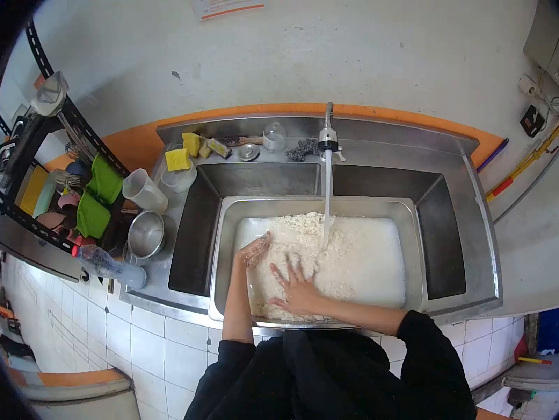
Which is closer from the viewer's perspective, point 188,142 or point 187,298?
point 187,298

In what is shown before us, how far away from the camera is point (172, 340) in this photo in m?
1.25

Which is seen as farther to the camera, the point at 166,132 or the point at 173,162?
the point at 166,132

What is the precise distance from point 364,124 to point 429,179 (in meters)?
0.42

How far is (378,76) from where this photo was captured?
54.2 cm

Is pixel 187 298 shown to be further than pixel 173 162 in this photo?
No

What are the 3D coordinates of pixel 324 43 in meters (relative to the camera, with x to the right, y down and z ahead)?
(0.120, -0.482, 0.469)

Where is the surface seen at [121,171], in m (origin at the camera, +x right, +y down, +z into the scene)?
(-0.637, -0.154, 0.675)

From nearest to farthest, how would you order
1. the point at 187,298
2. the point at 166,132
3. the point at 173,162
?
the point at 187,298 < the point at 173,162 < the point at 166,132

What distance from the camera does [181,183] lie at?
763 mm

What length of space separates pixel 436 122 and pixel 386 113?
0.25m

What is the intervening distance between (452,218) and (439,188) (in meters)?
0.16

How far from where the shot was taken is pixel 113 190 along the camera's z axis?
61.2cm

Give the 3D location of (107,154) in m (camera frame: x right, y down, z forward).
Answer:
(-0.656, -0.208, 0.594)

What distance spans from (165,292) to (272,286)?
389 millimetres

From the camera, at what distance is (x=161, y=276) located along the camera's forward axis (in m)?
0.63

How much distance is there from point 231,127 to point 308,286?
67.9 centimetres

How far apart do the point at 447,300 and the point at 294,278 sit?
0.53 metres

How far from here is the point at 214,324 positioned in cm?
55.0

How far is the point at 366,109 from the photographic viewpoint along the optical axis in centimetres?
68.3

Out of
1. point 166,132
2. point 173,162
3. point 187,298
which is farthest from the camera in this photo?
point 166,132

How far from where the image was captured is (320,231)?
58.9cm

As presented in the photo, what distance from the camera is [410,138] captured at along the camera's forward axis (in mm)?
761
